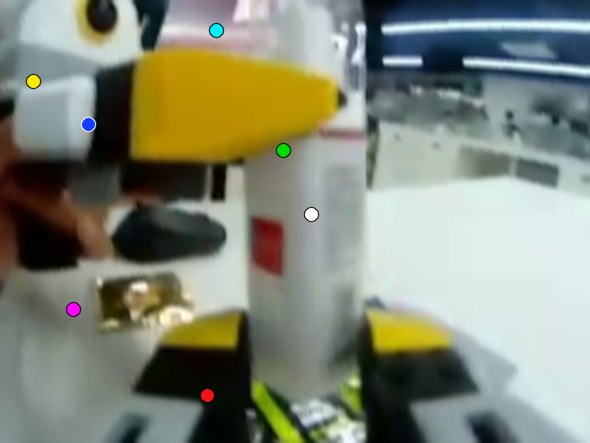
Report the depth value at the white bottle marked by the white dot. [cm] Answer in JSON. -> {"answer_cm": 9.4}
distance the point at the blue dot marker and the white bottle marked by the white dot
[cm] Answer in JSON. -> {"answer_cm": 6.7}
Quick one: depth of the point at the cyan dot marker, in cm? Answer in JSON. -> {"answer_cm": 56.5}
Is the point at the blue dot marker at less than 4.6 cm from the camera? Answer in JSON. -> {"answer": false}
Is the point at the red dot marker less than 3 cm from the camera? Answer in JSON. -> {"answer": false}
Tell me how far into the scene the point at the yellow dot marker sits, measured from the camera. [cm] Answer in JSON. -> {"answer_cm": 12.0}
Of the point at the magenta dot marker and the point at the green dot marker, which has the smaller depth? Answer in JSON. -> {"answer": "point at the green dot marker"}
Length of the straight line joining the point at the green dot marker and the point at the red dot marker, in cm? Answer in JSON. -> {"answer_cm": 6.2}
